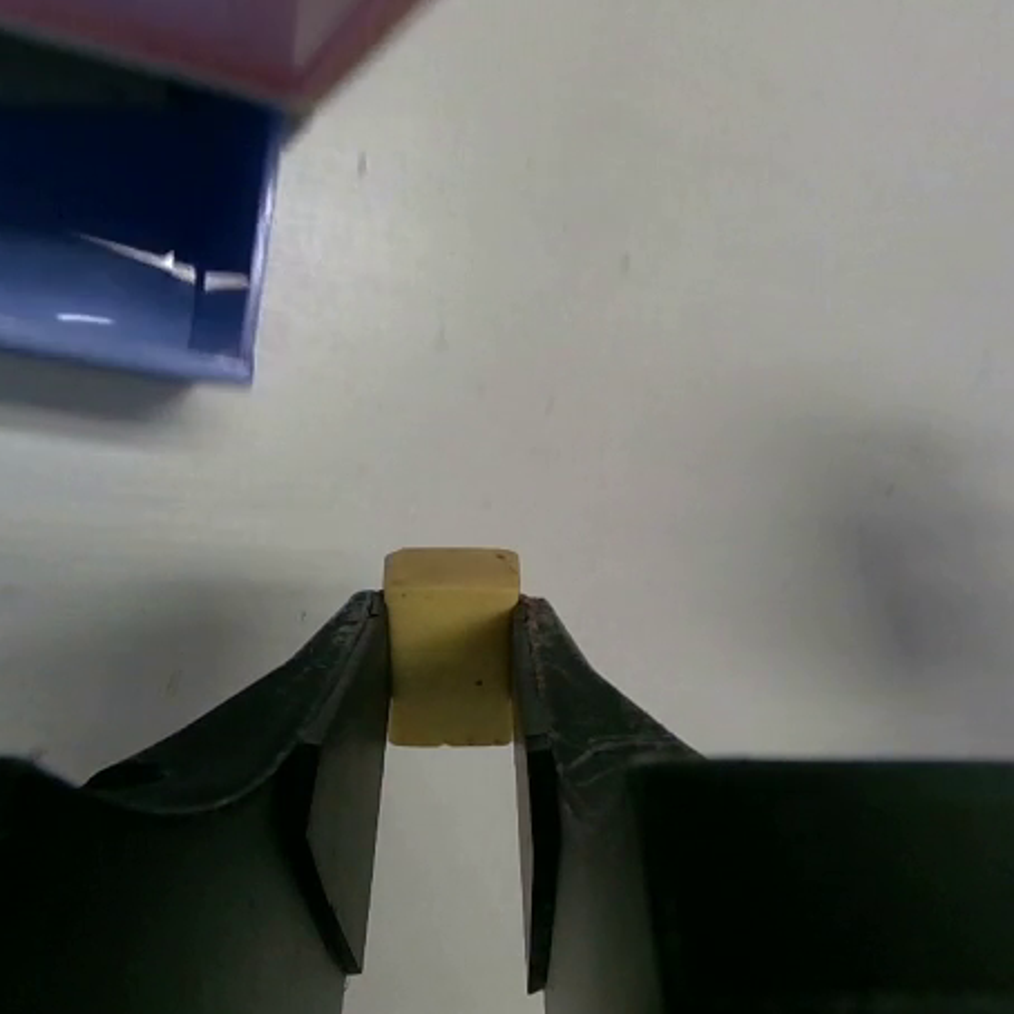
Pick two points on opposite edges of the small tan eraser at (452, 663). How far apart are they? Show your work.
Real span ≈ 3.3 cm
Endpoints: (452, 550), (452, 744)
Apparent span = 744 - 550 = 194 px
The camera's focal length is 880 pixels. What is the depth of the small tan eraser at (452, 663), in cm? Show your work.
Distance from the camera = focal length * real span / apparent span = 880 * 3.3 / 194 = 15.0 cm
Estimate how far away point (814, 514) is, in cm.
33.1
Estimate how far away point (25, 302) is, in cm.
21.1
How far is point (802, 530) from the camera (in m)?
0.33
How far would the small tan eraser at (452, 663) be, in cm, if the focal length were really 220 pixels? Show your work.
Distance from the camera = focal length * real span / apparent span = 220 * 3.3 / 194 = 3.7 cm
